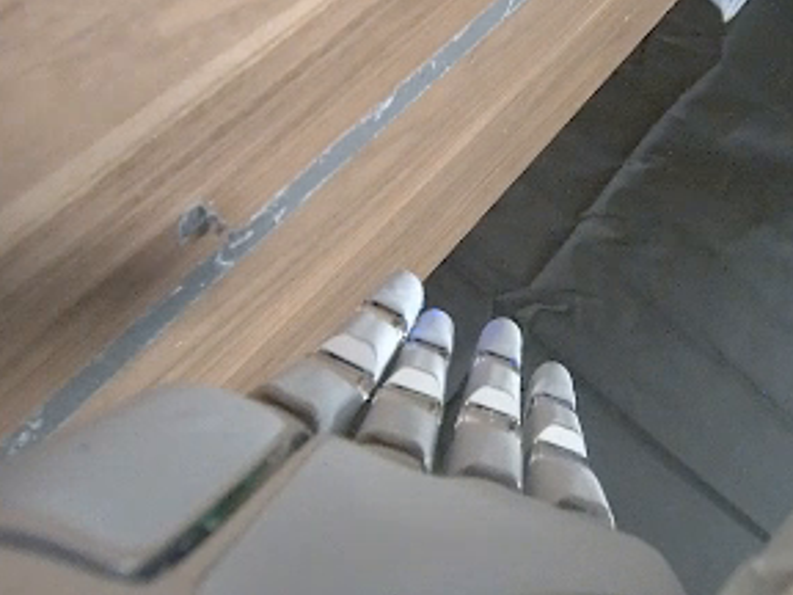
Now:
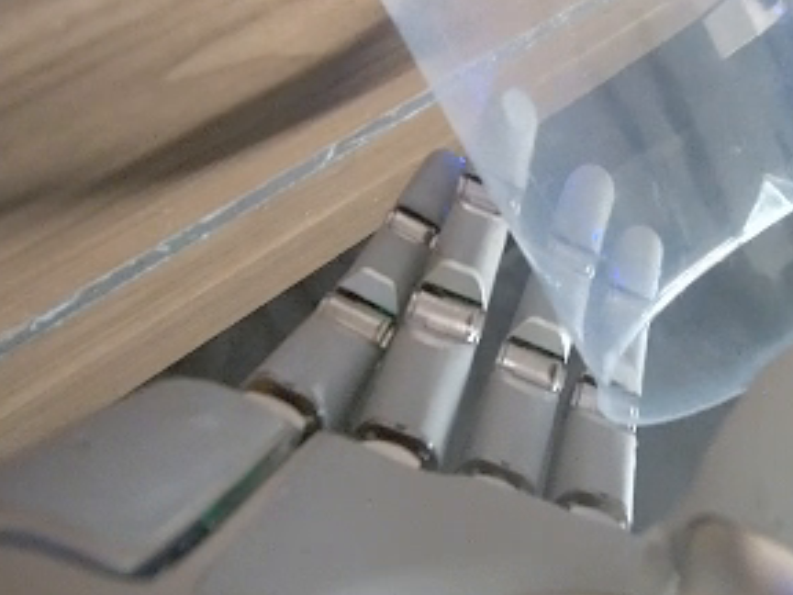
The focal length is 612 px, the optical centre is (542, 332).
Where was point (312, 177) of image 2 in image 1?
[494, 33]
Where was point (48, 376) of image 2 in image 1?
[336, 248]
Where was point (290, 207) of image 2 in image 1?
[474, 80]
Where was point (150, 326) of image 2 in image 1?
[384, 223]
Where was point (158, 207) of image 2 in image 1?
out of view
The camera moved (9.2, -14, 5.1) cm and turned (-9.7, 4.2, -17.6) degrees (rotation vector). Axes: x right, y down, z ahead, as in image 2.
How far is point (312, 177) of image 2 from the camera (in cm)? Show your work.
Same point in image 1: (494, 33)
Lens distortion: small, but non-square pixels can throw off triangulation
Depth by eye ≈ 22.9 cm
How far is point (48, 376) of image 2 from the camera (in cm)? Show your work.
Same point in image 1: (336, 248)
Lens distortion: small
Corrected for the turn = (336, 248) rotated by (9.7, -4.2, 17.6) degrees = (329, 65)
Parallax in y = 65 - 376 = -311 px
Pixels from centre = 65 - 332 = -267 px
Depth = (focal length · move down - pixels from centre · move ahead) / parallax = (612 · (-14) - (-267) · 5.1) / (-311) = (-8568 - (-1361.7)) / (-311) = -7206.3 / (-311) = 23.2 cm
